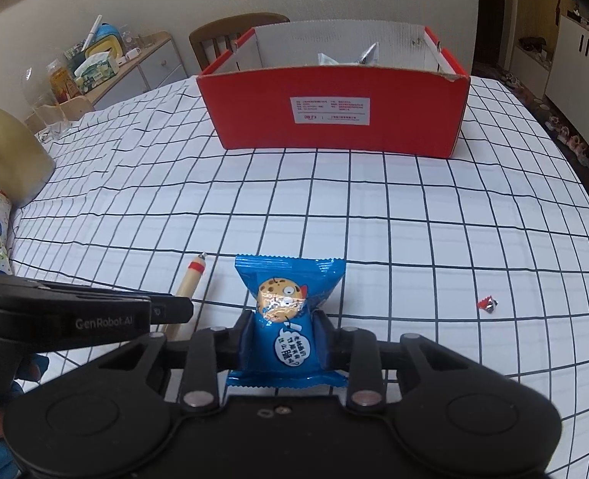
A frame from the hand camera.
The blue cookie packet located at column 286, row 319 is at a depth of 13.0 cm.
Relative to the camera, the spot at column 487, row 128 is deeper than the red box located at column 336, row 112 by 4.4 cm.
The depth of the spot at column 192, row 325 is 21.8 cm.
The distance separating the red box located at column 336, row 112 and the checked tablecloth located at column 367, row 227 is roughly 12.2 cm.
